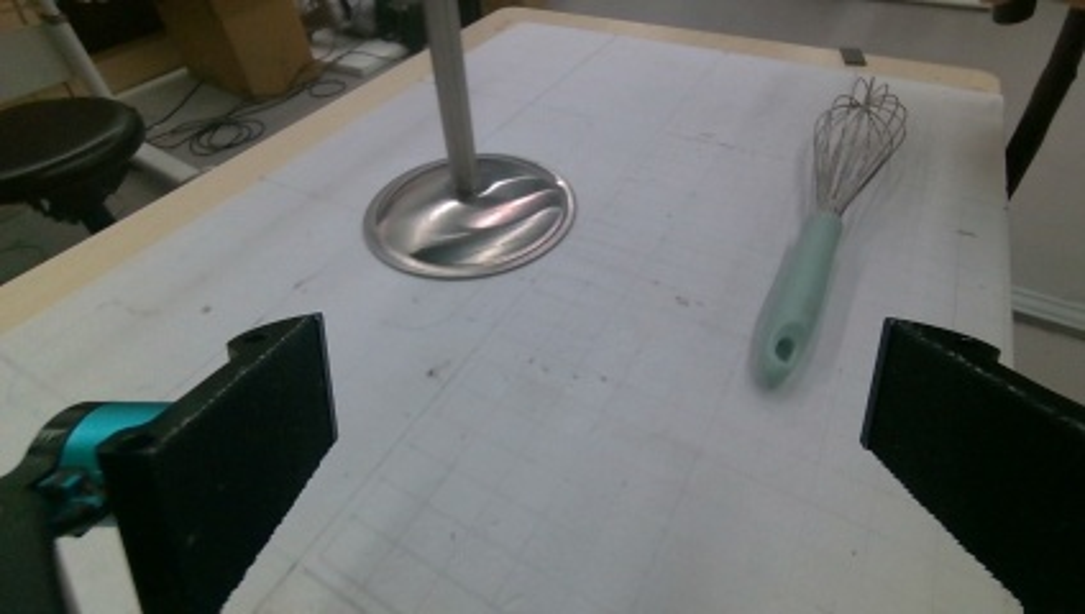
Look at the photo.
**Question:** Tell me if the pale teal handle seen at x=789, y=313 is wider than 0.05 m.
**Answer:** no

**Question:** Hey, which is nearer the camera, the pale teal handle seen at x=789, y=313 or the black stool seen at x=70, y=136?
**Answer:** pale teal handle

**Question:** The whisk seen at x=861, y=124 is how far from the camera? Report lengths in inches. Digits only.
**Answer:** 18.2

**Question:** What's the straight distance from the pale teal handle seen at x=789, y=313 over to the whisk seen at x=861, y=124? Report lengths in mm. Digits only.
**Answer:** 278

